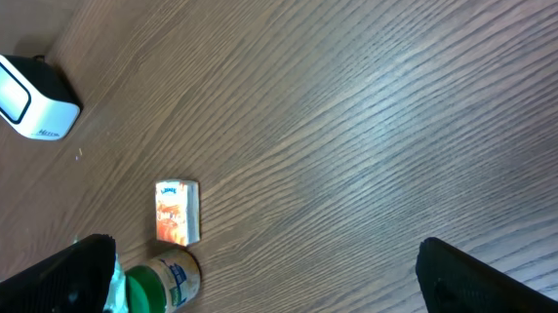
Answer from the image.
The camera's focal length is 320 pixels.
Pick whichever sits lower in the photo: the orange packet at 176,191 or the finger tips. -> the finger tips
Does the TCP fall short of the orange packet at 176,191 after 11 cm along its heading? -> yes
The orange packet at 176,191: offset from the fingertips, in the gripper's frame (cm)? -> 11.2 cm to the left, 14.8 cm down and 24.7 cm forward
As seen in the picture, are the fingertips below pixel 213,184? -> yes
